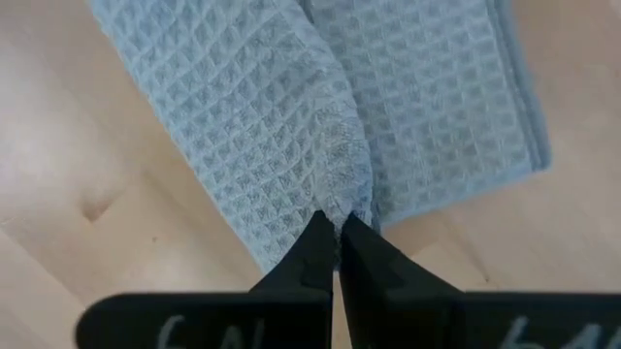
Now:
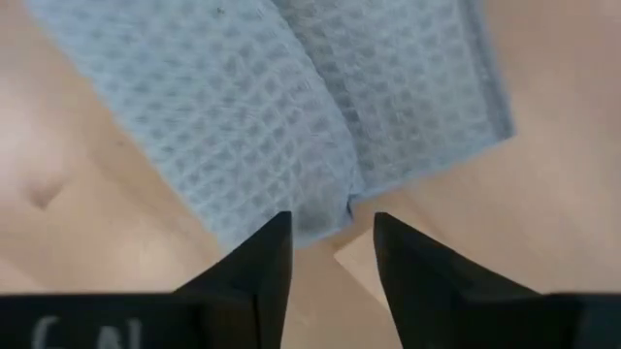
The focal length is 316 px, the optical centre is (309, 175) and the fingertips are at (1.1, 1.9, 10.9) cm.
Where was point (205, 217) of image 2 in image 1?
[238, 227]
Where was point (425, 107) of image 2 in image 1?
[464, 133]
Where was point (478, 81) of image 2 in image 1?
[517, 111]
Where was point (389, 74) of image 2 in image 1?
[427, 101]
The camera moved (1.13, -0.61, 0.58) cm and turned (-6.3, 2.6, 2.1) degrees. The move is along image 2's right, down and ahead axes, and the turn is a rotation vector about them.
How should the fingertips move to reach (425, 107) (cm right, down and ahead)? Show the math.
Same point in image 1: (464, 133)
Lens distortion: small
Without the rotation = (464, 133) rotated by (6.3, -2.6, -2.1) degrees = (447, 93)
Shift in x = 447 − 425 = 22 px
Pixels from centre = 447 − 309 = 138 px
Depth = (focal length × move right − pixels from centre × move ahead) / shift = (316 × 1.13 − 138 × 0.58) / 22 = (357.08 − 80.04) / 22 = 277.04 / 22 = 12.6 cm
Right of the camera = (x − centre x) × depth / focal length = (425 − 309) × 12.6 / 316 = 4.6 cm
Down from the camera = (y − centre y) × depth / focal length = (107 − 175) × 12.6 / 316 = -2.7 cm
Offset = (right, down, depth) − fingertips = (4.6, -2.7, 12.6) − (1.1, 1.9, 10.9) = (3.5, -4.6, 1.7) cm
Would the fingertips close on that exact spot? no
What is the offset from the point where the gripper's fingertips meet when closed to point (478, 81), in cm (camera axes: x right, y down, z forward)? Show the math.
Same point in image 1: (517, 111)
Lens distortion: small
Without the rotation = (517, 111) rotated by (6.3, -2.6, -2.1) degrees = (500, 69)
Shift in x = 500 − 478 = 22 px
Pixels from centre = 500 − 309 = 191 px
Depth = (focal length × move right − pixels from centre × move ahead) / shift = (316 × 1.13 − 191 × 0.58) / 22 = (357.08 − 110.78) / 22 = 246.3 / 22 = 11.2 cm
Right of the camera = (x − centre x) × depth / focal length = (478 − 309) × 11.2 / 316 = 6.0 cm
Down from the camera = (y − centre y) × depth / focal length = (81 − 175) × 11.2 / 316 = -3.3 cm
Offset = (right, down, depth) − fingertips = (6.0, -3.3, 11.2) − (1.1, 1.9, 10.9) = (4.9, -5.2, 0.3) cm
Would the fingertips close on that exact spot? no
